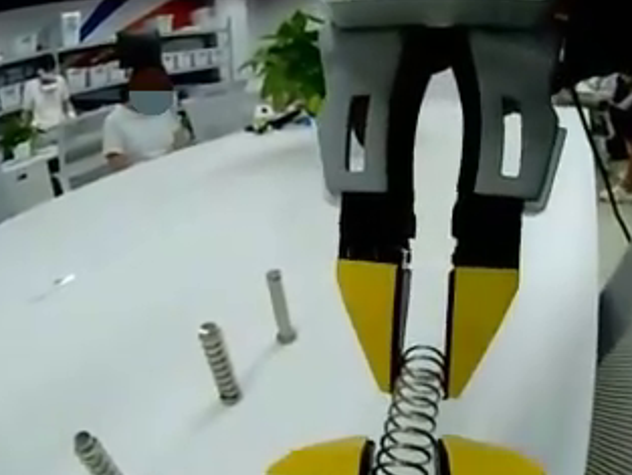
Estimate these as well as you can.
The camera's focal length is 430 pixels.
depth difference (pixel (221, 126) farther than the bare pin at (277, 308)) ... 120.0 cm
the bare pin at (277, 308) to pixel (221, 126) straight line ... 132.5 cm
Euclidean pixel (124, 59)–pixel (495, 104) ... 442.9 cm
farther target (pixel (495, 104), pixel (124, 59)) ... pixel (124, 59)
